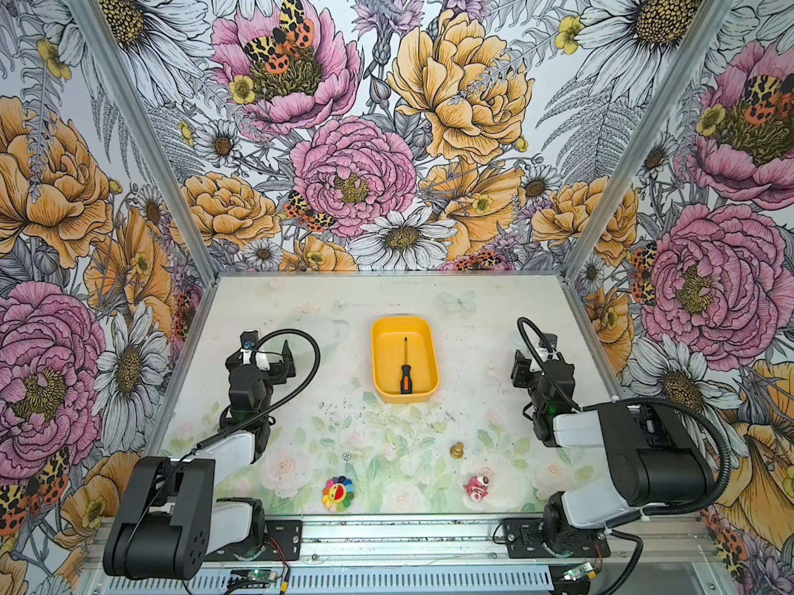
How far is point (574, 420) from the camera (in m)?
0.65
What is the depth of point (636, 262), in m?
0.97
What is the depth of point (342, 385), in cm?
98.3
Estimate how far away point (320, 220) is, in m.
1.12
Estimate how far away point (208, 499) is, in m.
0.46
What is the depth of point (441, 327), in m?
1.12
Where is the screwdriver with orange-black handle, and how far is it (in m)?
(406, 387), 0.944 m
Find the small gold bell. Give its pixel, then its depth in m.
(456, 451), 0.850 m
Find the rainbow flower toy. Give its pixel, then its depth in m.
(338, 492), 0.799 m
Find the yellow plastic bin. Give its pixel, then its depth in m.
(388, 345), 1.054 m
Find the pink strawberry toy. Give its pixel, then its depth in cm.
(477, 487), 77.8 cm
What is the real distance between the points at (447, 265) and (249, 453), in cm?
86.9
